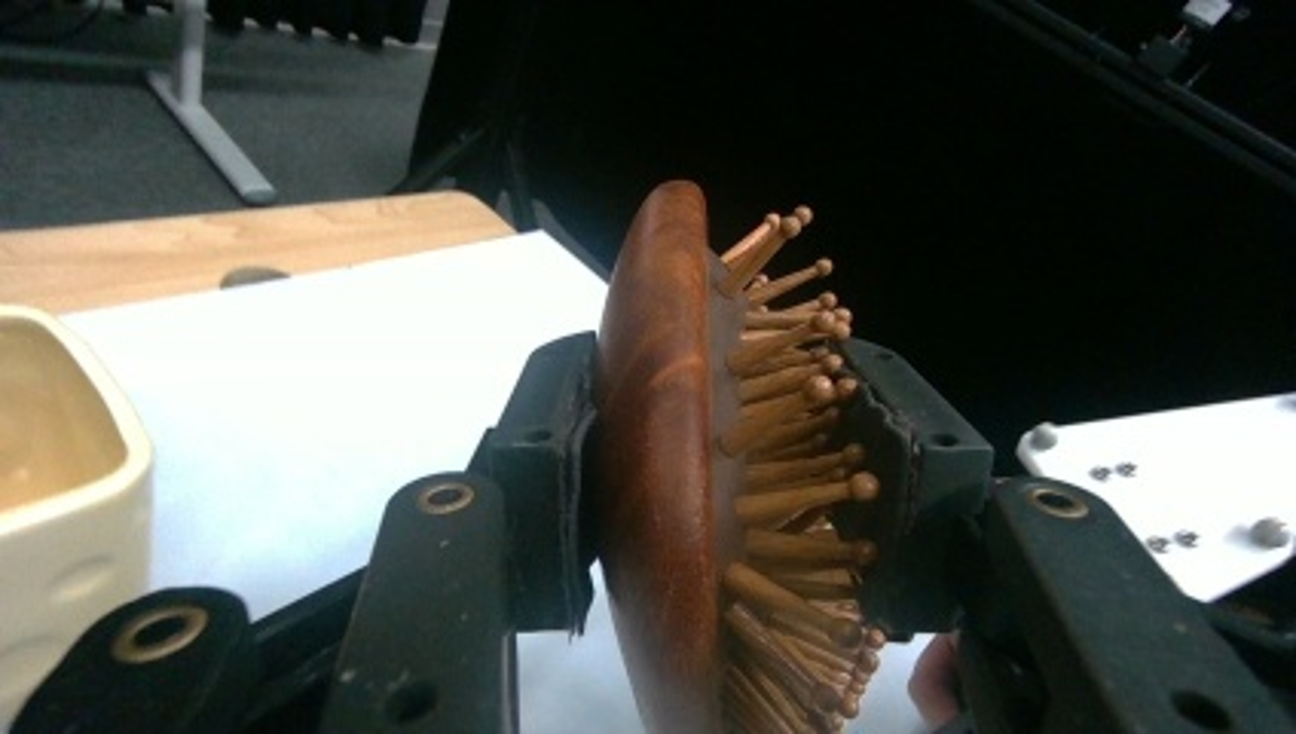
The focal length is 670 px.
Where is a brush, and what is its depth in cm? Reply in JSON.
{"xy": [677, 552], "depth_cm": 7.3}
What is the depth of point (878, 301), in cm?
110.4
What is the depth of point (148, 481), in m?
0.188
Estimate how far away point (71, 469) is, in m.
0.229
